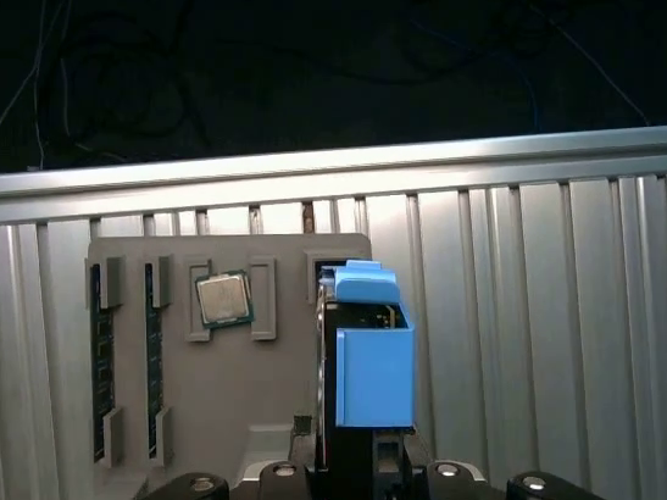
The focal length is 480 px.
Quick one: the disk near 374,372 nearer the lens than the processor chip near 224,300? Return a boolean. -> true
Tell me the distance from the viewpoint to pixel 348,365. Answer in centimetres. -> 11.9cm
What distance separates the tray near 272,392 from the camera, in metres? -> 0.357m
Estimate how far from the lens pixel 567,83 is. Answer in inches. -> 48.9in
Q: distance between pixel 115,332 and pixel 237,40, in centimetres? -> 103.4cm
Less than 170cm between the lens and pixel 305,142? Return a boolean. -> true
